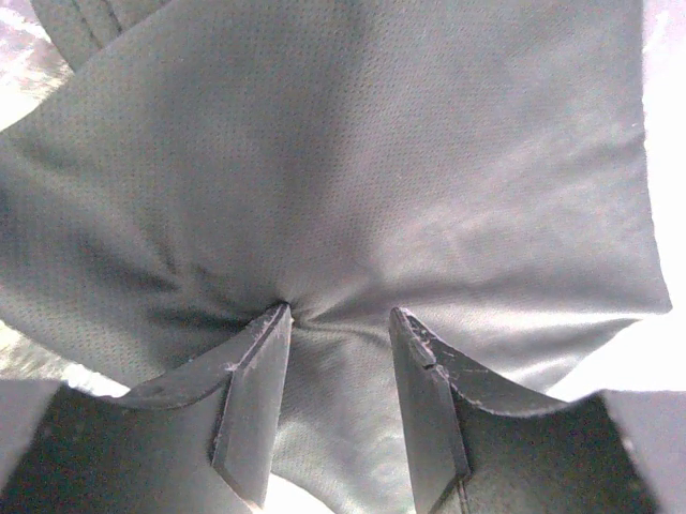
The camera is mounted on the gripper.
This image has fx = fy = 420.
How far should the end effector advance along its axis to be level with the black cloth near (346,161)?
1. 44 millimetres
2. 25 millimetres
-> 2. 25 millimetres
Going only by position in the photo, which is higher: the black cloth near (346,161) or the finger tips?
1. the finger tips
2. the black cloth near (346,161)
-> 2. the black cloth near (346,161)
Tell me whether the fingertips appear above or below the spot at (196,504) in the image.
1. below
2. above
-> 2. above
